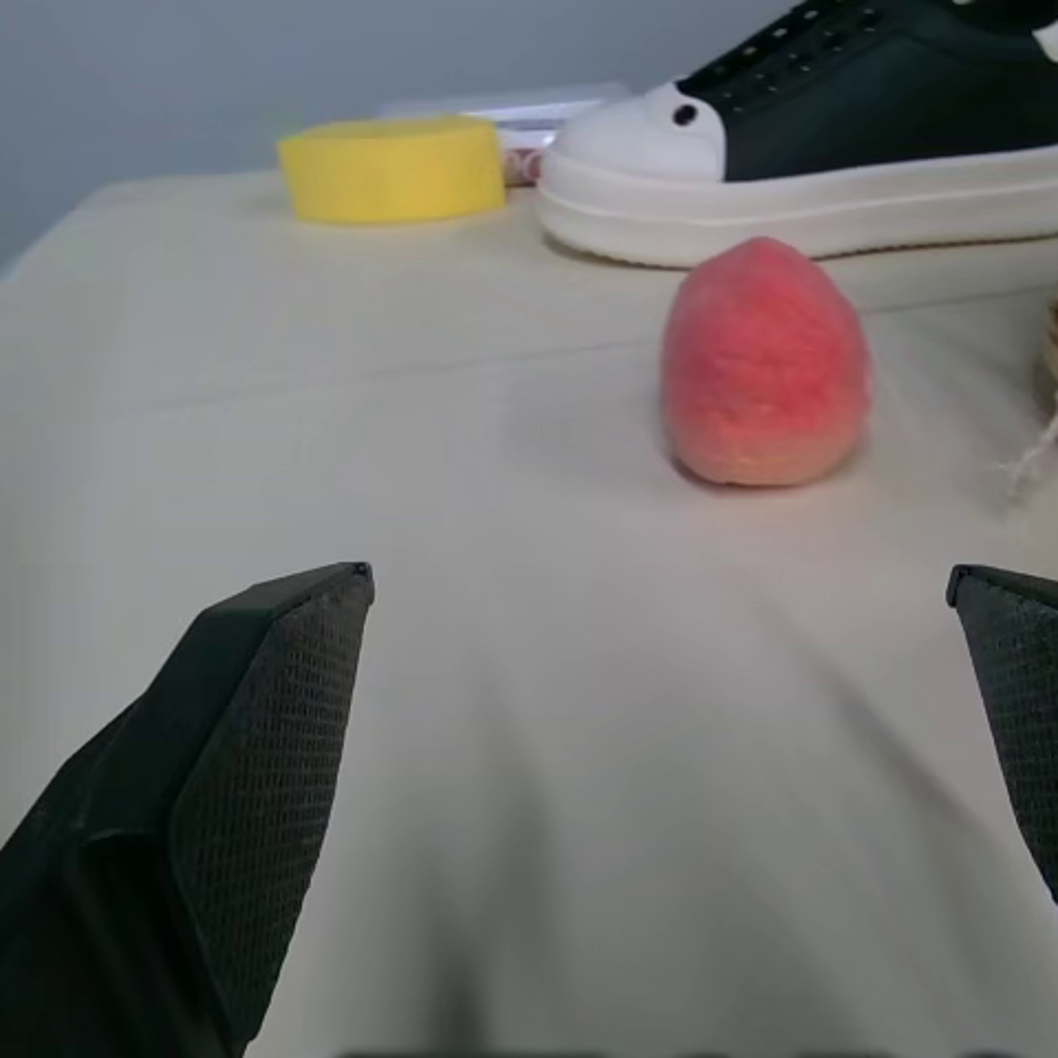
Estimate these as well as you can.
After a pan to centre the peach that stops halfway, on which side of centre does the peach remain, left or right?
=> right
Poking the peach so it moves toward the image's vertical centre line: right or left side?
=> right
